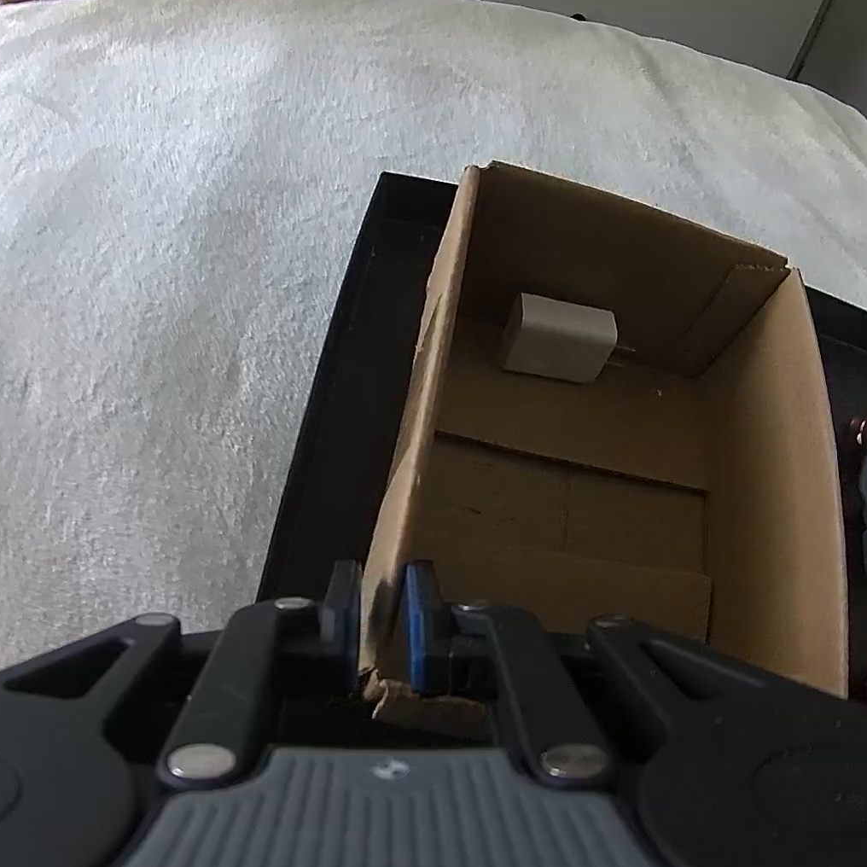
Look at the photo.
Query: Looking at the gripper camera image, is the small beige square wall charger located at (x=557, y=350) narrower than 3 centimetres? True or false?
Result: false
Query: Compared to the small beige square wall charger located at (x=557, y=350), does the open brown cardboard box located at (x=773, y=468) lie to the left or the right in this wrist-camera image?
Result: right
